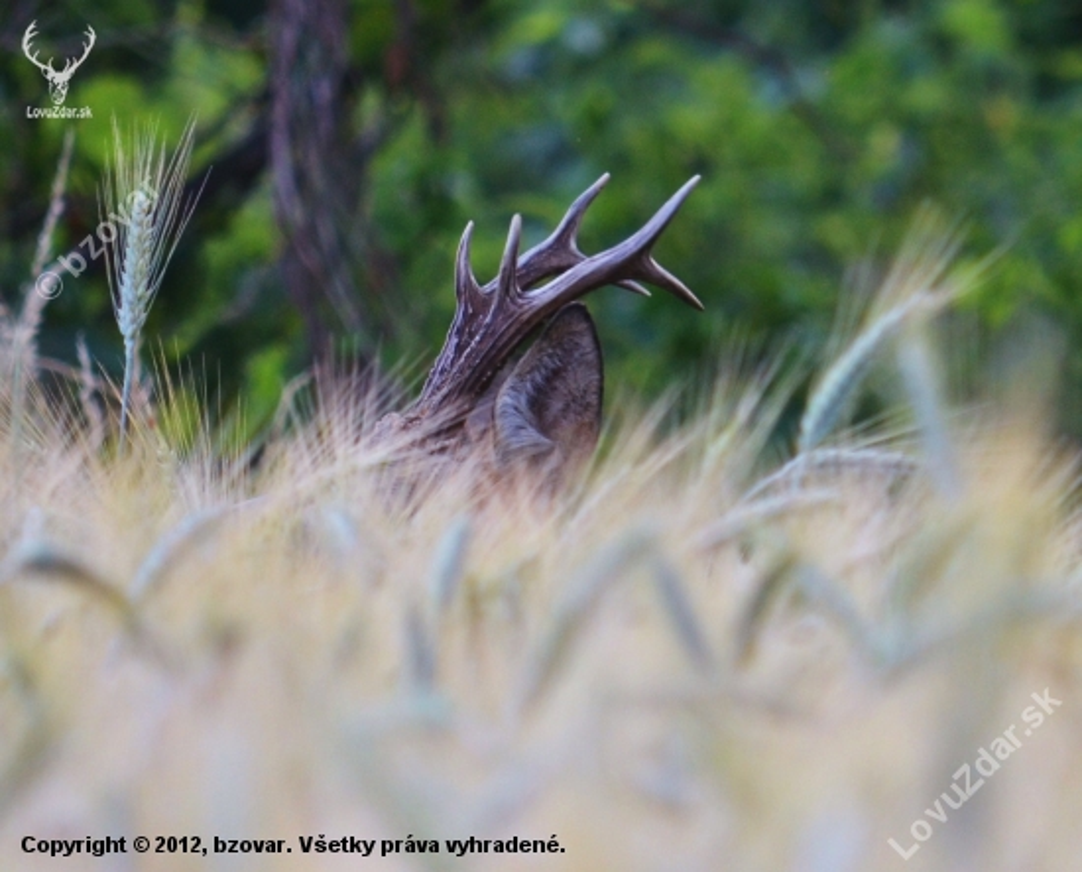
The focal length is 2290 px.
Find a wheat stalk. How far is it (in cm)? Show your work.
Pixel: (140, 233)
Edges: (120, 441), (152, 126)
Span in pixels = sqrt((152 - 120)**2 + (441 - 126)**2) = 317 px
Real span ~ 20.0 cm
Depth = focal length * real span / span in pixels = 2290 * 20.0 / 317 = 144.5 cm
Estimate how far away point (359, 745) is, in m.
0.979
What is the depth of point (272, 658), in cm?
104.0
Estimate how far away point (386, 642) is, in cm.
110.7
